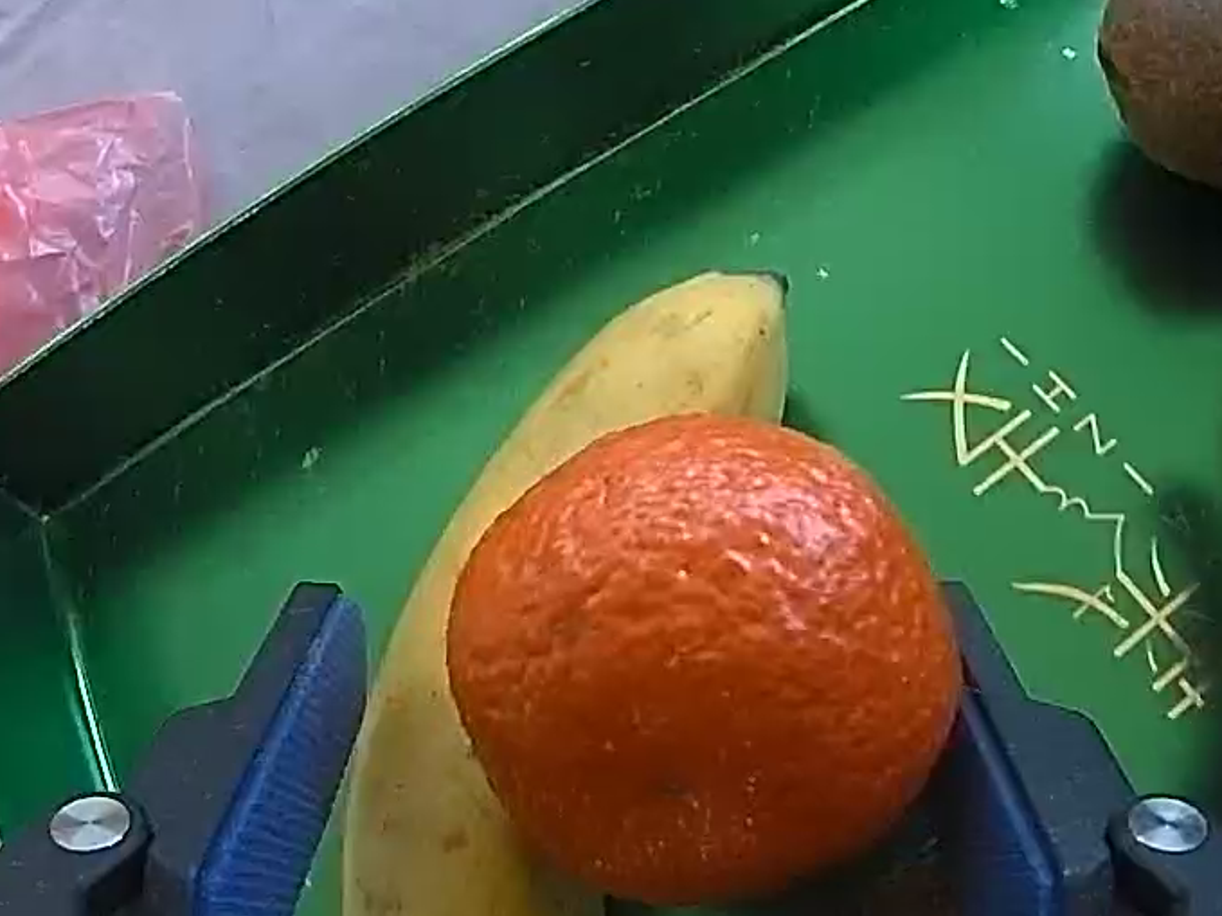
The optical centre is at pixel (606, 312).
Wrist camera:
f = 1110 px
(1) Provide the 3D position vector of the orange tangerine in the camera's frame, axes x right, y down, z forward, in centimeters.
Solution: (0.7, 2.7, 8.5)
